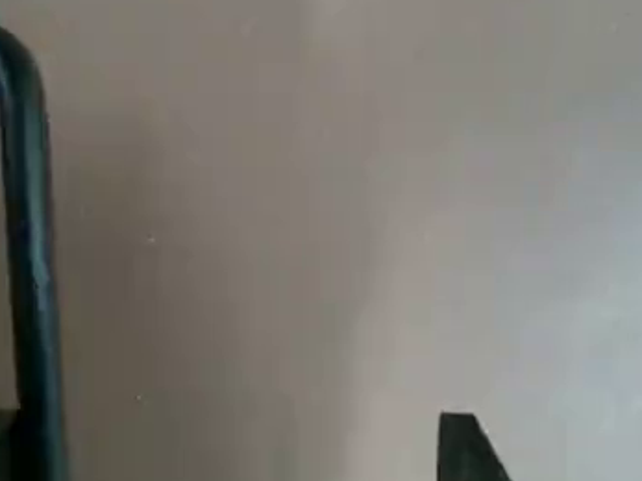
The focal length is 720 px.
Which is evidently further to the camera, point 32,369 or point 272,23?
point 272,23

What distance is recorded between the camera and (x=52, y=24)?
264 millimetres

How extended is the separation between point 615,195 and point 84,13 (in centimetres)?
22.9

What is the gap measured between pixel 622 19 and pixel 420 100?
9.1 cm

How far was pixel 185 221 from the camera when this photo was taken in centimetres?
28.4

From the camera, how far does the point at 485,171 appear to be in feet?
0.980

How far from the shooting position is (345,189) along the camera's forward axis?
0.291m

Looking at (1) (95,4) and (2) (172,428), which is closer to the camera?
(1) (95,4)

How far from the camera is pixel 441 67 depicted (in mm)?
289

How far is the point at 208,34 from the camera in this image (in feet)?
0.895

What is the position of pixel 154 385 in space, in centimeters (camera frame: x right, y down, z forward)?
(-6.8, 5.9, 29.3)

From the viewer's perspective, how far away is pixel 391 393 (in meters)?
0.309

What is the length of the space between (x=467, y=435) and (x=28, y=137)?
3.58 inches

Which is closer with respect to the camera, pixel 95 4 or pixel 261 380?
pixel 95 4

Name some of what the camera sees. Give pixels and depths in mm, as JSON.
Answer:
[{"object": "black bar handle", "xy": [23, 272], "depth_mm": 118}]

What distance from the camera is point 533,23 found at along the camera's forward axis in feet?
0.956

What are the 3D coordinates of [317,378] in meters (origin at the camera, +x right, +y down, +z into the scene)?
(-0.002, 0.057, 0.303)

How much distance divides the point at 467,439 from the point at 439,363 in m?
0.182
